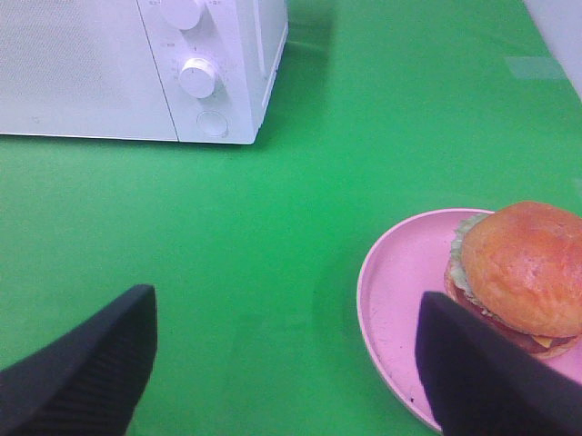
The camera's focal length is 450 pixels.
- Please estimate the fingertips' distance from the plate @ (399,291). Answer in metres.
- about 0.288 m
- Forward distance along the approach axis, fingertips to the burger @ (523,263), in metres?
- about 0.145 m
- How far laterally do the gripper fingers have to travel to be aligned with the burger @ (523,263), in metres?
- 0.146 m right
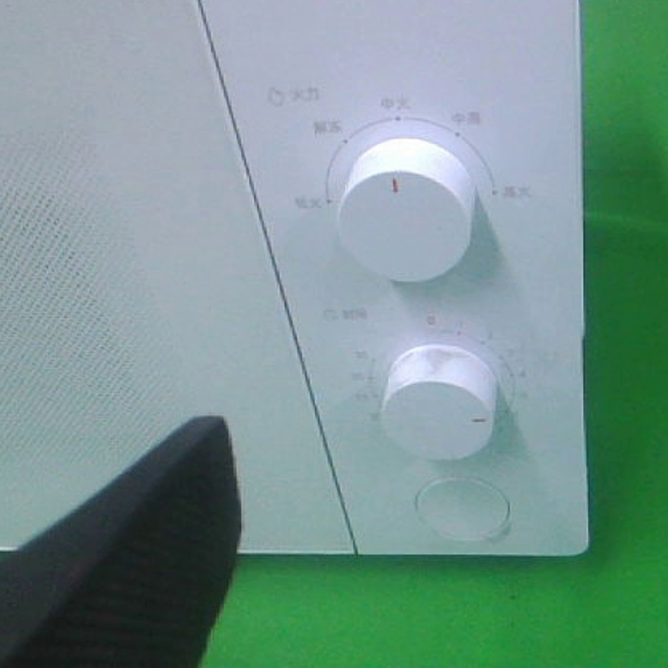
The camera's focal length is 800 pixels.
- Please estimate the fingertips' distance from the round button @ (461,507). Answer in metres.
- about 0.192 m
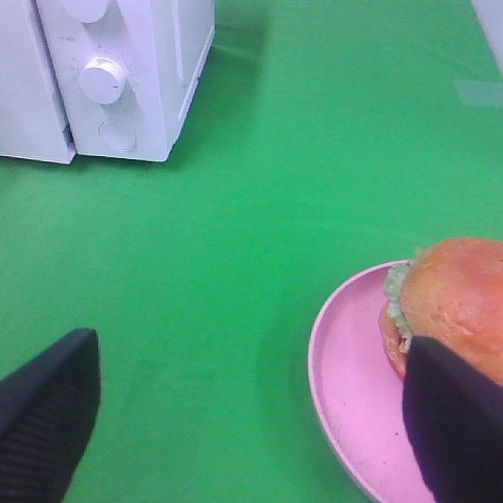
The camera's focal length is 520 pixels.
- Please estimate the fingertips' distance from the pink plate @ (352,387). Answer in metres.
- about 0.269 m
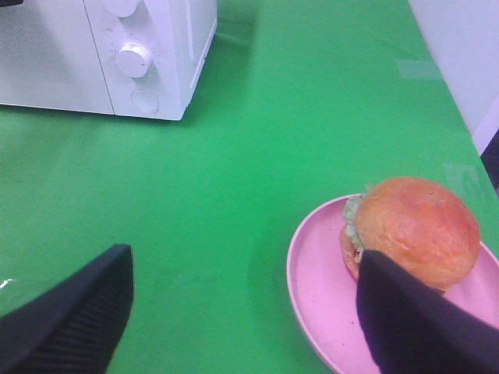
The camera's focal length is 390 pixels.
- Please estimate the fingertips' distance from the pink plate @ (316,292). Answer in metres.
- about 0.266 m
